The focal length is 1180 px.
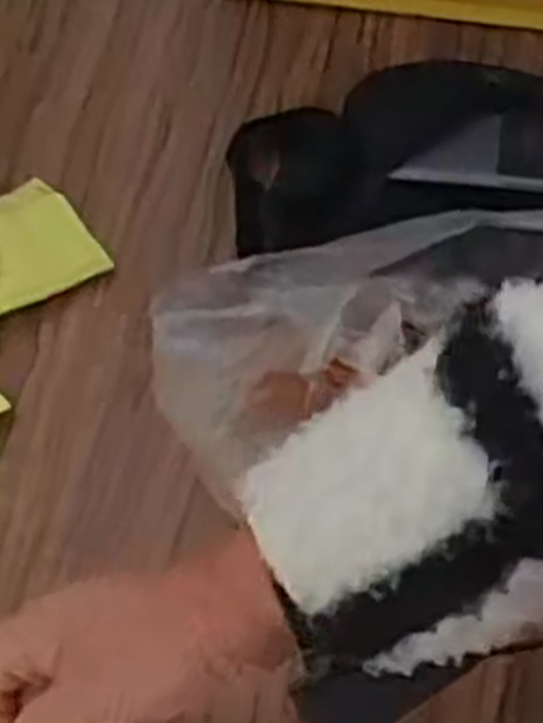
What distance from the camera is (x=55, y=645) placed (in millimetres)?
429

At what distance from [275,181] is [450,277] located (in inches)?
5.21

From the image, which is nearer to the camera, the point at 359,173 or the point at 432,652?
the point at 432,652

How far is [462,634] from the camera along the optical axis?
0.40m

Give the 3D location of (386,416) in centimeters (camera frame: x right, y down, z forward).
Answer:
(3.9, 1.9, 40.1)

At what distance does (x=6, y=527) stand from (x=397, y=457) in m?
0.32

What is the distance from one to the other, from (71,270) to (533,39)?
0.33m

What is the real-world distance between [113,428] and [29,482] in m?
0.05

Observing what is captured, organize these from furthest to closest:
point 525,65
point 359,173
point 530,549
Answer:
point 525,65 > point 359,173 > point 530,549

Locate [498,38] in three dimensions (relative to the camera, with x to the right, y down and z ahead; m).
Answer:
(0.145, -0.206, 0.760)

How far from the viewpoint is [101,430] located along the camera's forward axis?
2.180ft

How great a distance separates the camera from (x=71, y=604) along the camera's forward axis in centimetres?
43.3

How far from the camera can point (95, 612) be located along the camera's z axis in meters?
0.43

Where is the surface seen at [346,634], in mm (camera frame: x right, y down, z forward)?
(25, 92, 394)

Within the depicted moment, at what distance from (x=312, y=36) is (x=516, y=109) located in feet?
0.51

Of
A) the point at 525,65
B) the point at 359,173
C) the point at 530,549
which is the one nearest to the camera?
the point at 530,549

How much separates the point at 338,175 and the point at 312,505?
31.5 cm

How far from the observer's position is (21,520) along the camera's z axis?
64.6cm

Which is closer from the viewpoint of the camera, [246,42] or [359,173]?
[359,173]

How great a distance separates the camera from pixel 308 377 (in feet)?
1.68

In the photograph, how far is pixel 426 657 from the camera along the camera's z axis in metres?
0.40

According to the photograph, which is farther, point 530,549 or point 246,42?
point 246,42

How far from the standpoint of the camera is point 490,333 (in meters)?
0.39
